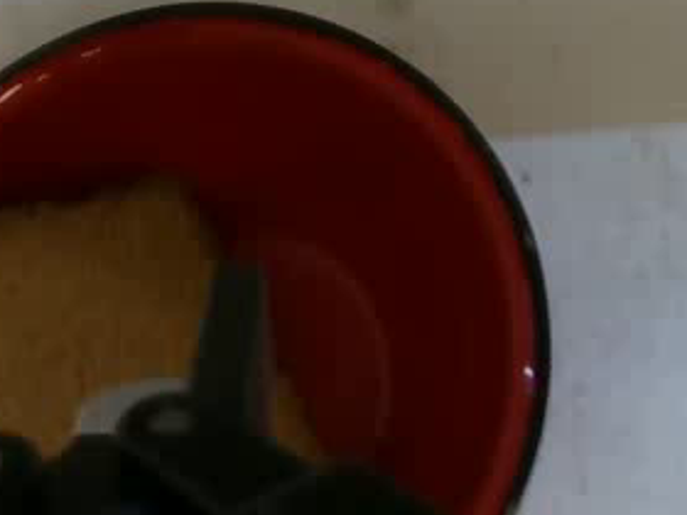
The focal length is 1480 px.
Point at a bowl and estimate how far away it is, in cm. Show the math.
Location: (334, 172)
Edge pixels: (7, 68), (548, 351)
Span in the image = sqrt((548 - 7)**2 + (351 - 68)**2) = 611 px
Real span ~ 14.7 cm
Depth = focal length * real span / span in the image = 1480 * 14.7 / 611 = 35.6 cm
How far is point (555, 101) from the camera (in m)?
0.400
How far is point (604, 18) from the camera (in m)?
0.406
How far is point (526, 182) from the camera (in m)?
0.393
